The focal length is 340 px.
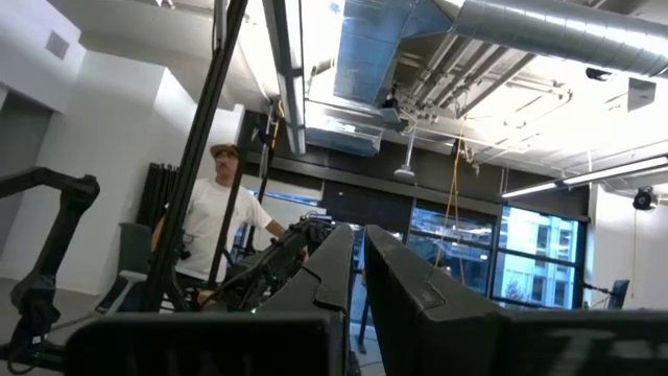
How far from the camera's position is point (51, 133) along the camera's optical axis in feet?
11.960

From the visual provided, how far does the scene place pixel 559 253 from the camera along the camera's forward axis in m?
4.767

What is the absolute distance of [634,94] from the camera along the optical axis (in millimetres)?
2686

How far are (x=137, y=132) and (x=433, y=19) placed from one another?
10.566ft

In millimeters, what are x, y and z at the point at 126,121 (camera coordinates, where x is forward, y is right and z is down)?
(3715, -2244, -698)

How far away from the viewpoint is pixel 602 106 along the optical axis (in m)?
3.232

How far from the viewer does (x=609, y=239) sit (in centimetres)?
459.7

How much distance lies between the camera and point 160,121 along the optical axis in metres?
3.904

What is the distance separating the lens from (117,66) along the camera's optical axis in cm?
381.9

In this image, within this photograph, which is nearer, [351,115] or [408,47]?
[408,47]

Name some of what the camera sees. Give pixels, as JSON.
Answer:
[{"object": "person", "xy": [206, 221]}]

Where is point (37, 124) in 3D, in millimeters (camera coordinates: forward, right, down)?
(3576, -3115, -640)

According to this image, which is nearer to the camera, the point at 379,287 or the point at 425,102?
the point at 379,287

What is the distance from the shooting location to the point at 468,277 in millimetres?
4637

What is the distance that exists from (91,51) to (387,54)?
3453 mm

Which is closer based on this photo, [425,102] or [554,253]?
[425,102]

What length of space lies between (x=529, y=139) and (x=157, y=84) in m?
4.388

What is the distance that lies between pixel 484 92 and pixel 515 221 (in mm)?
2362
